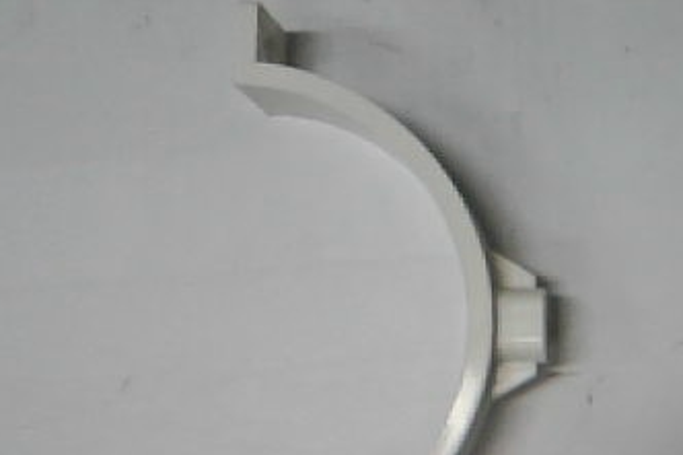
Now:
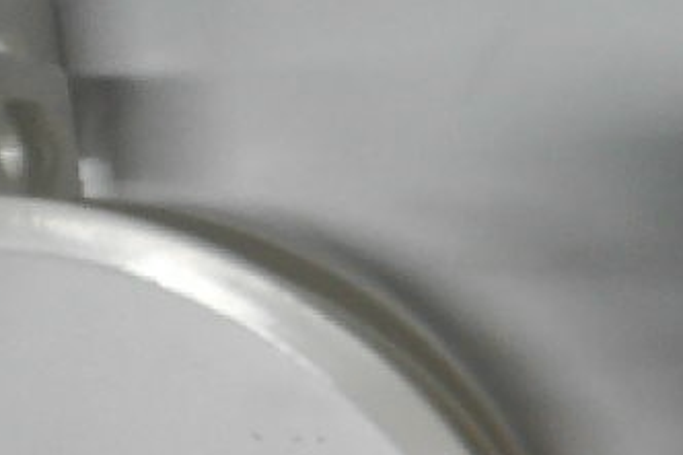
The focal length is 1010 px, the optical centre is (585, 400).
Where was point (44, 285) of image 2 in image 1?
out of view
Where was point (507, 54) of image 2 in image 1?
out of view
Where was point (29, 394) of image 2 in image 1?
out of view
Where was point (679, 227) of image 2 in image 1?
out of view
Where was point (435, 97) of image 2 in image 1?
out of view
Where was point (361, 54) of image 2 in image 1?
out of view
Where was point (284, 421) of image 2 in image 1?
out of view
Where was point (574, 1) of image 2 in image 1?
out of view
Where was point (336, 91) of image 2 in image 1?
out of view
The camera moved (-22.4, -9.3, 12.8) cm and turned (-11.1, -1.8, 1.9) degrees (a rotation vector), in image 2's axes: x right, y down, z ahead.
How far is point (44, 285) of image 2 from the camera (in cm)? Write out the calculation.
Same point in image 1: out of view, so can't triangulate
Depth by eye ≈ 12.8 cm
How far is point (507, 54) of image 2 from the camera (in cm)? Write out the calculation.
Same point in image 1: out of view, so can't triangulate
Depth by eye ≈ 12.6 cm
